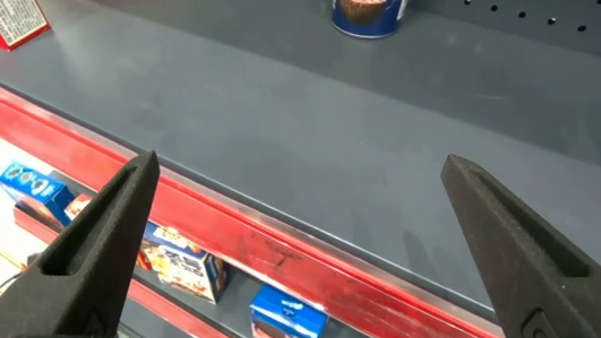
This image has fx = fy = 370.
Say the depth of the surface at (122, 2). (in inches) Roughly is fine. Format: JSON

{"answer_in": 15}

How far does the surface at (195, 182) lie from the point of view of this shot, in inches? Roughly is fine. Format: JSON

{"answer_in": 10}

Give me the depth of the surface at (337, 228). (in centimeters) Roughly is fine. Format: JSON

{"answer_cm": 25}

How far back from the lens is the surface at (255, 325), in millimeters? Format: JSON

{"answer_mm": 491}

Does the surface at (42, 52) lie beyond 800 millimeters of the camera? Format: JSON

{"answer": false}

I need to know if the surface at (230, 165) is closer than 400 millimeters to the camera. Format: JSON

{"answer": true}

